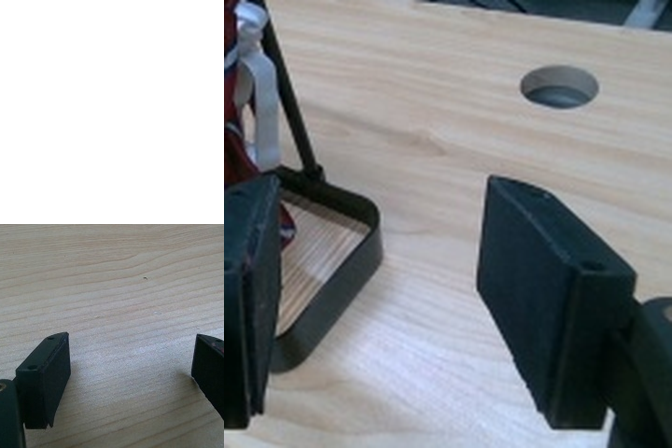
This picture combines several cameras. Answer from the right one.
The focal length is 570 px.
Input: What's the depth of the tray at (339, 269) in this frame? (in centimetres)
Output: Around 26.2 cm.
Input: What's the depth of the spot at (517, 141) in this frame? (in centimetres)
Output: Around 36.3 cm.
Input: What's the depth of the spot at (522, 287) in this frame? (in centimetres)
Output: Around 9.2 cm.
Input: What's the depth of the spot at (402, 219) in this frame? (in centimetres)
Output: Around 32.2 cm.
